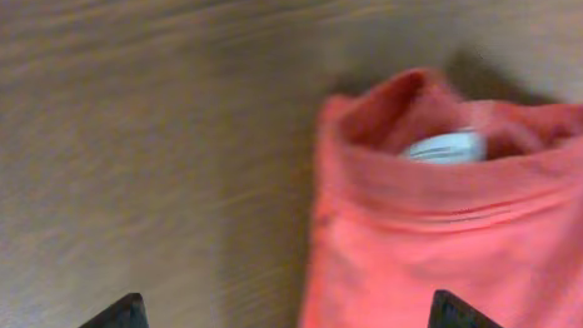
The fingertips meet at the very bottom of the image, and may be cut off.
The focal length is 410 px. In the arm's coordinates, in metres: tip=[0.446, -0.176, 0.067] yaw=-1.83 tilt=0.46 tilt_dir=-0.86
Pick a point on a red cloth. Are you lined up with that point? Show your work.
Red cloth: at (494, 229)
Where the gripper would land: (239, 237)
Gap right in the picture ≈ 0.114 m
Gap up in the picture ≈ 0.001 m
Picture right, in the arm's axes = (cos(yaw), sin(yaw)) = (cos(-1.83), sin(-1.83)) = (-0.256, -0.967)
Picture up, in the arm's axes = (-sin(yaw), cos(yaw)) = (0.967, -0.256)
Move = gap right × picture right + gap up × picture up = 0.114 × (-0.256, -0.967) + 0.001 × (0.967, -0.256) = (-0.028, -0.110) m
New position = tip + move = (0.446, -0.176) + (-0.028, -0.110) = (0.418, -0.286) m
Length of the move = √((-0.028)² + (-0.110)²) = 0.114 m
Lined up (within 0.02 m)? 0.114 ≥ 0.02, so no
